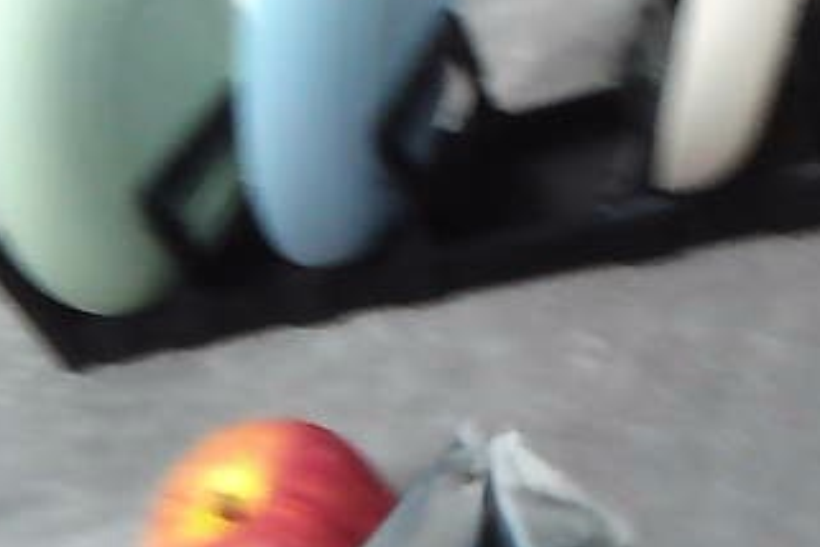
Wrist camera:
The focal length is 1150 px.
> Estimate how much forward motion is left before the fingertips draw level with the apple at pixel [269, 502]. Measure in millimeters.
145
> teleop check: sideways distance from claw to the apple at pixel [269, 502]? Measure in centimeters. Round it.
6 left
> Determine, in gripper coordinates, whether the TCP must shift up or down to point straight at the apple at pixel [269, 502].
down
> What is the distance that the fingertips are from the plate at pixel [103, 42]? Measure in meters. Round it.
0.39
